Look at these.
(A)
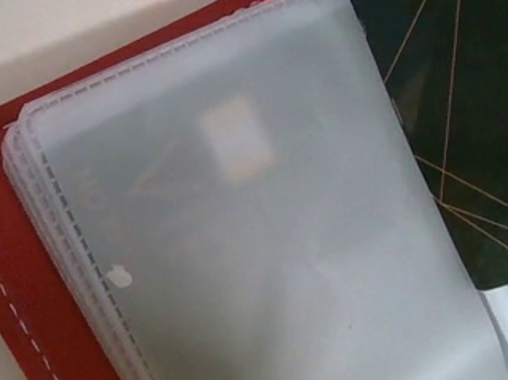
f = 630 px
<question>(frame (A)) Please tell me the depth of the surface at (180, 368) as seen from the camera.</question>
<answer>4 in</answer>
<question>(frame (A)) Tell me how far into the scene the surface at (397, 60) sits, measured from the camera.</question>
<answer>4 in</answer>
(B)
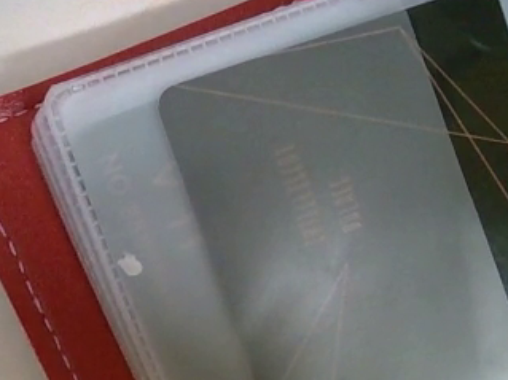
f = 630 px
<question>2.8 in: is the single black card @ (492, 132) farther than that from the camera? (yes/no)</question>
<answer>yes</answer>
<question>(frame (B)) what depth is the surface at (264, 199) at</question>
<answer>4 in</answer>
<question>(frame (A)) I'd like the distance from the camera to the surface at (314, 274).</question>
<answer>4 in</answer>
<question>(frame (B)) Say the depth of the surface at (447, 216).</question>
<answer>4 in</answer>
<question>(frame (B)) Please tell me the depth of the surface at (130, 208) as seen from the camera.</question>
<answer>3 in</answer>
